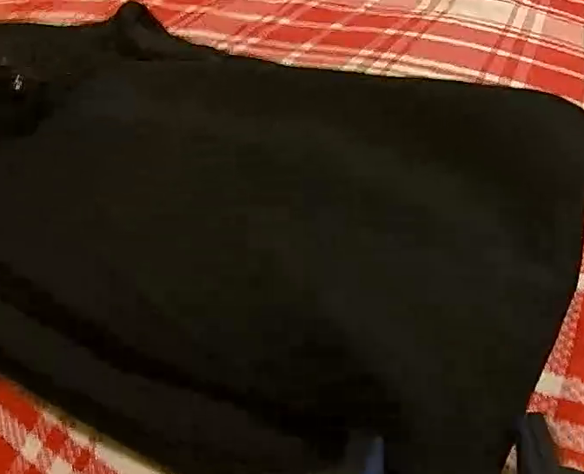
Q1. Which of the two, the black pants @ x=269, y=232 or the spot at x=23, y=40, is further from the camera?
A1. the spot at x=23, y=40

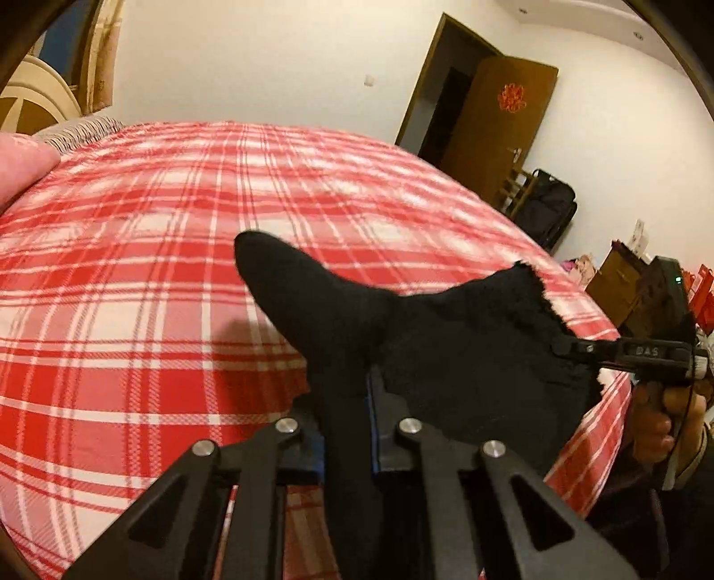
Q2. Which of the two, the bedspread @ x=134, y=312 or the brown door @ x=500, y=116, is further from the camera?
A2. the brown door

